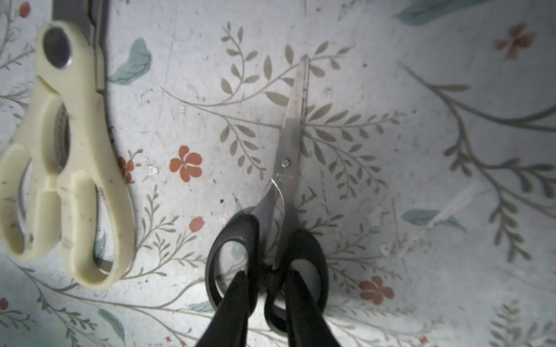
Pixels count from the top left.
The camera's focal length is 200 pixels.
<question>Should a rope on the cream scissors at (69,169) be pulled leftwards to centre it in the frame? Answer in JSON.</question>
<answer>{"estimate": "no"}</answer>
<question>If a sheet slid horizontally across the camera's lens and covered the black scissors at (288,141) before the cream scissors at (69,169), which side did it come in from, left or right? Answer in JSON.</question>
<answer>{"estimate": "right"}</answer>
